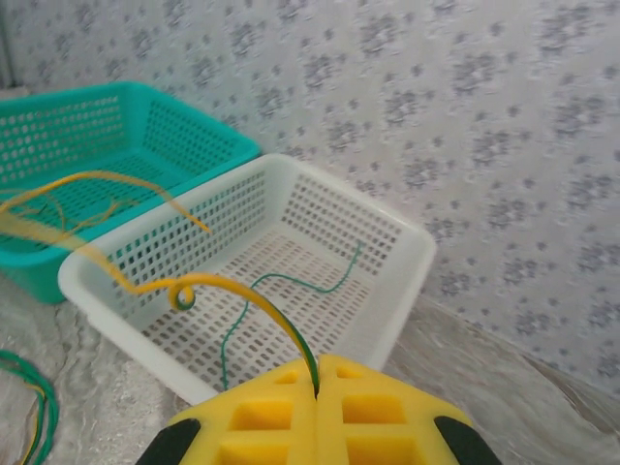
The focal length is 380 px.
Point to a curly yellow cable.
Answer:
(218, 277)

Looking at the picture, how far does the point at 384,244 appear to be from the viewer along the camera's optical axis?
0.520m

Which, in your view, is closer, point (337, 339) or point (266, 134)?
point (337, 339)

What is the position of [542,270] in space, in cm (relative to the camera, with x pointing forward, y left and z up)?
(48.2, -29.7, -4.9)

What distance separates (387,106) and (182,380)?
14.91 inches

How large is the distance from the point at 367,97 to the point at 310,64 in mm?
86

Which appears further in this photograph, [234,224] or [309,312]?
[234,224]

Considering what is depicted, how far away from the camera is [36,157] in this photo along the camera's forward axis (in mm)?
505

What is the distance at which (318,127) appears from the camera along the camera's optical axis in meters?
0.519

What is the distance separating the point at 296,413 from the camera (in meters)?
0.066

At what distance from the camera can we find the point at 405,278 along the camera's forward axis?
452 mm

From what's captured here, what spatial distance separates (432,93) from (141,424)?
0.452m

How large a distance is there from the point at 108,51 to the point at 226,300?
46.9 centimetres

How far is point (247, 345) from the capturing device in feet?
1.330

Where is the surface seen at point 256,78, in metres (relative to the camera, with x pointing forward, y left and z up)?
(0.524, 0.076, 0.214)

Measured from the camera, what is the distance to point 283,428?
72mm

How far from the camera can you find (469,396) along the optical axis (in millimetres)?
440
